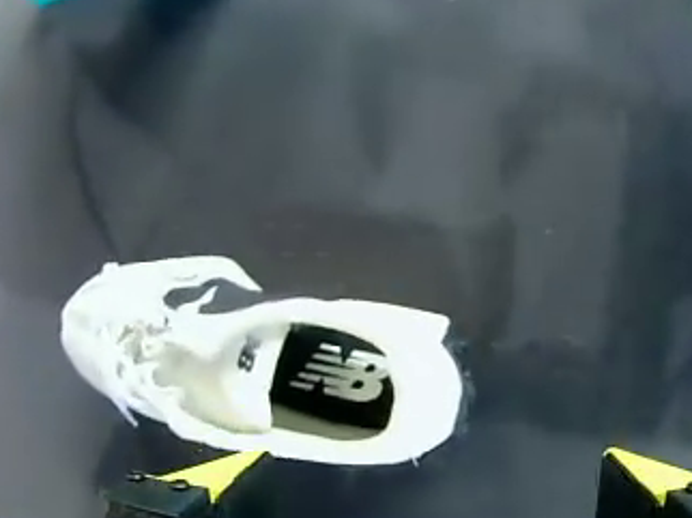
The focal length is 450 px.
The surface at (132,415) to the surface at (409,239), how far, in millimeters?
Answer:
approx. 262 millimeters
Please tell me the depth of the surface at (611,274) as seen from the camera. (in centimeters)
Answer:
approx. 25.9 centimeters
